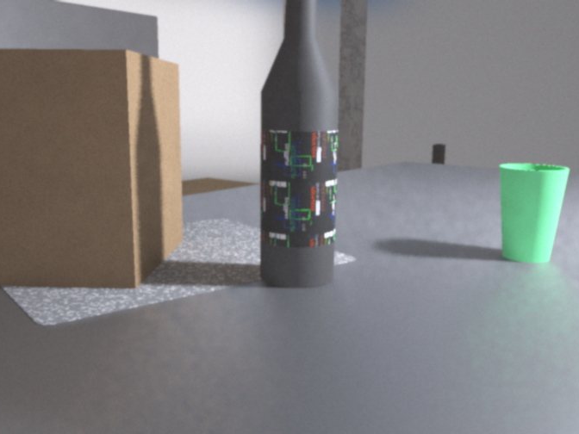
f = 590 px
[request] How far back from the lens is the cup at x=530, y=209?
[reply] Estimated at 65.9 cm.
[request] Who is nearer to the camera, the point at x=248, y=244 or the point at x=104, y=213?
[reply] The point at x=104, y=213 is closest.
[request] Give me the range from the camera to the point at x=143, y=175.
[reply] Its depth is about 57.9 cm.
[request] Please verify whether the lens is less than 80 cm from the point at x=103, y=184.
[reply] Yes.
